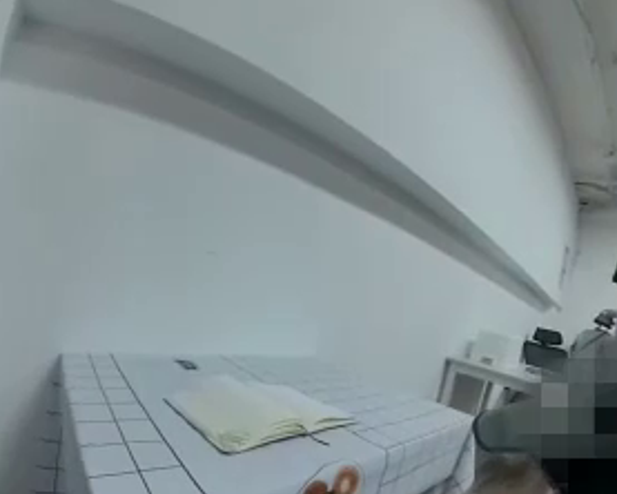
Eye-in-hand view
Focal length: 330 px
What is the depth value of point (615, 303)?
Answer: Around 3373 millimeters
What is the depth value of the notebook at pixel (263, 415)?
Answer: Around 462 millimeters
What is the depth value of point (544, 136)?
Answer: Around 2510 millimeters
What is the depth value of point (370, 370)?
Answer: Around 1351 millimeters
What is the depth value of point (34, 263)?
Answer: Around 622 millimeters
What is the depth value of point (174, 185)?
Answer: Around 831 millimeters
